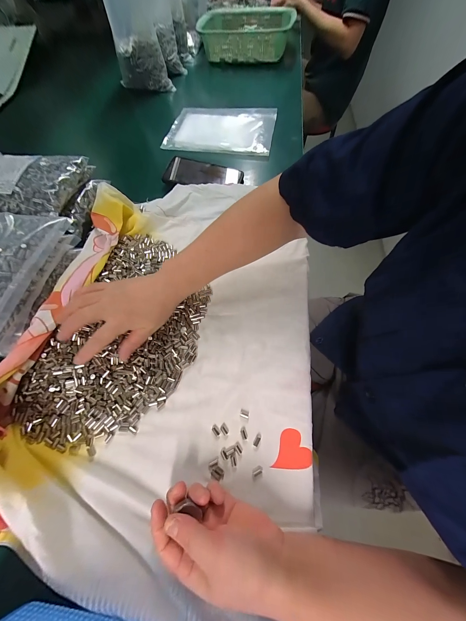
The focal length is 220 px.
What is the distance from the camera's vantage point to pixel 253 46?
666mm

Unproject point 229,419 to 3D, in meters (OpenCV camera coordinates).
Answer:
(-0.004, 0.138, 0.280)

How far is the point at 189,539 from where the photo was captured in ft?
0.610

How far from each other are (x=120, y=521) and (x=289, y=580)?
0.171 meters

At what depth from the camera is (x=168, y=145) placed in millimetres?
546

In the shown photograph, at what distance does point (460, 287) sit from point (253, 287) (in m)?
0.238

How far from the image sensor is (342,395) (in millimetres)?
383

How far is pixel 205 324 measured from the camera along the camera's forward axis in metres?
0.336

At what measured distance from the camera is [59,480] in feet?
0.822

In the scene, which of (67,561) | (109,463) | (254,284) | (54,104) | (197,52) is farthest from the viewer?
(54,104)

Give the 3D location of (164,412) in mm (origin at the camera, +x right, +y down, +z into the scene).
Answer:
(-87, 131, 284)

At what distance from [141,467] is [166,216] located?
0.400 meters

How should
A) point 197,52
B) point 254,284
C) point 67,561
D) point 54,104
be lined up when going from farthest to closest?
point 54,104
point 197,52
point 254,284
point 67,561

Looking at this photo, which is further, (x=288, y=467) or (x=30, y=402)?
(x=30, y=402)

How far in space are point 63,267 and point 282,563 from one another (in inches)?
17.33

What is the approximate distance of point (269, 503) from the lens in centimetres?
24.3

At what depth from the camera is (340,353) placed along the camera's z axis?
405mm

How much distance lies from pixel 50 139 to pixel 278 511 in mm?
1408

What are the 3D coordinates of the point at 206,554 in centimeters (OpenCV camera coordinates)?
(-2.1, 19.6, 17.9)

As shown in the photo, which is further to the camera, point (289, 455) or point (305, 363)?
point (305, 363)

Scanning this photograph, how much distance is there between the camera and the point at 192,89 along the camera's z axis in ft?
2.513

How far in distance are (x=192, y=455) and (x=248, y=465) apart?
68 millimetres

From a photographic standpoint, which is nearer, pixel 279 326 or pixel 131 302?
pixel 131 302
